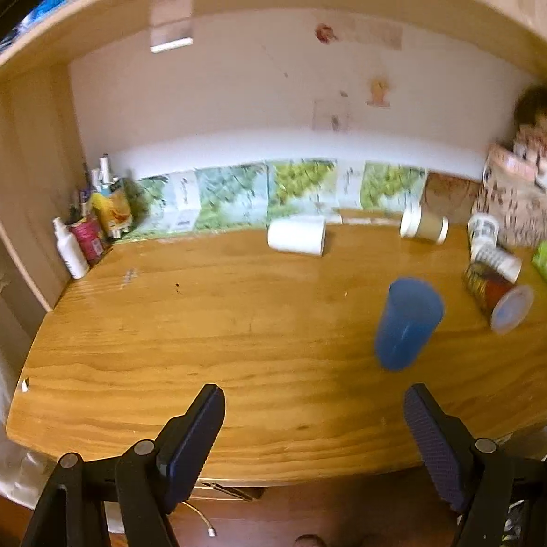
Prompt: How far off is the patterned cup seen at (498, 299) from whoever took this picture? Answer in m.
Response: 0.352m

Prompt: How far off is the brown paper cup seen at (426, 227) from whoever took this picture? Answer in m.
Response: 0.495m

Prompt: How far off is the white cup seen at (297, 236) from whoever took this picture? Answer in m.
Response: 0.444m

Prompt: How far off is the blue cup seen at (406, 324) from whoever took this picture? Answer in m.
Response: 0.270m

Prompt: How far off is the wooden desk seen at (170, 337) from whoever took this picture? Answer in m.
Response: 0.359m

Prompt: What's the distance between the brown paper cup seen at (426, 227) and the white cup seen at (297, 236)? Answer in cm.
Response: 24.7cm

